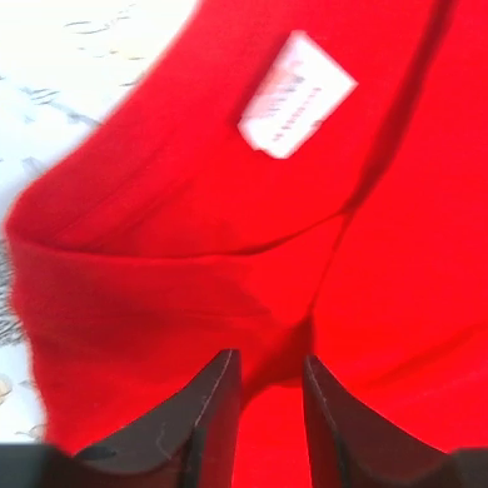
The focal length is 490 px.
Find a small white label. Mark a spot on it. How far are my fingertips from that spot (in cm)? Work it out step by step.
Where the fingertips would meet: at (267, 364), depth ≈ 14.9 cm
Small white label: at (304, 86), depth ≈ 11.5 cm
Forward = object depth − fingertip depth = 11.5 − 14.9 = -3.4 cm
Right of the fingertips ≈ 0.9 cm
Down from the fingertips ≈ -6.9 cm
Distance = √(forward² + right² + down²) = √((-3.4)² + 0.9² + (-6.9)²) = 7.7 cm
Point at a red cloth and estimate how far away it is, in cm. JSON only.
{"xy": [469, 243], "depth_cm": 16.4}
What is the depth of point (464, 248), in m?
0.164
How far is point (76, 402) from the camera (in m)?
0.163
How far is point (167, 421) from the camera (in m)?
0.091
